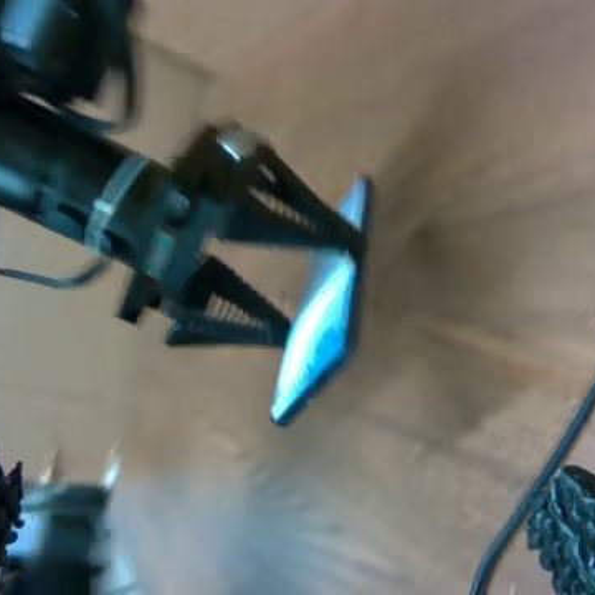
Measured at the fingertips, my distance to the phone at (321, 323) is 17.2 centimetres.
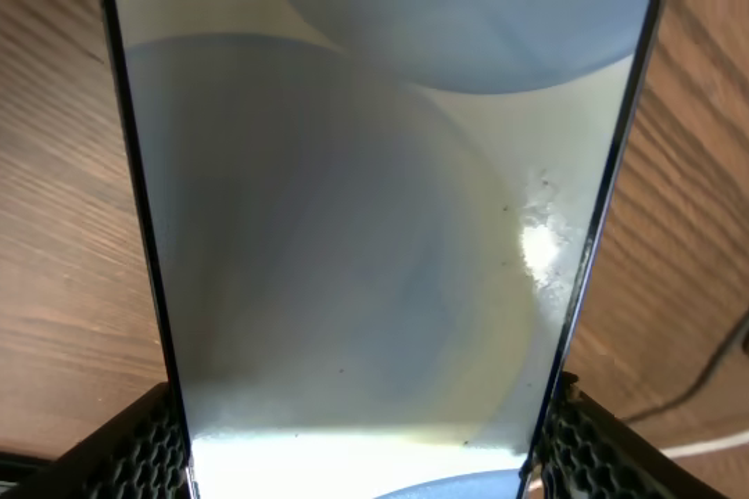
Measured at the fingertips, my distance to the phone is 4.3 centimetres.
